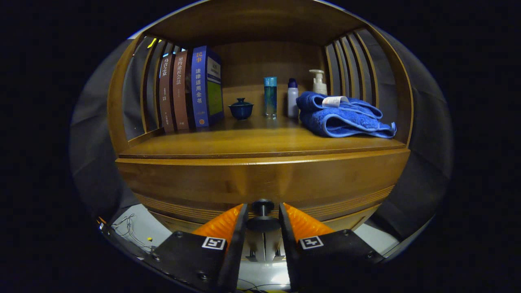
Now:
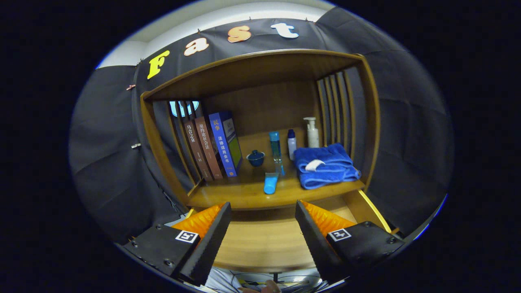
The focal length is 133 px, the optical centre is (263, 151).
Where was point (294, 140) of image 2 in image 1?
[295, 90]
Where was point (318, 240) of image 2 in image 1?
on the gripper
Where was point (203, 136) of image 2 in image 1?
[178, 70]
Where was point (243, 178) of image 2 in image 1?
[218, 129]
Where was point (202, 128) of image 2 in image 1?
[180, 61]
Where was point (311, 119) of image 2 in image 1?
[319, 72]
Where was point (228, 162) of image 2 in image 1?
[201, 103]
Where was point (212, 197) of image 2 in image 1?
[158, 145]
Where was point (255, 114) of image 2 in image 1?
[250, 65]
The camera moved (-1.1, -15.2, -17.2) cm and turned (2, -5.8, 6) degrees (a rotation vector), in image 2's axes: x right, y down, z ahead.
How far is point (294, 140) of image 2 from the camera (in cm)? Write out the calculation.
Match in image 1: (295, 90)
Lens distortion: too large to triangulate
Estimated depth ≈ 51.7 cm
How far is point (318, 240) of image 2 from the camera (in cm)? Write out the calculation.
Match in image 1: it moves with the camera, so can't triangulate
Estimated depth ≈ 6.5 cm
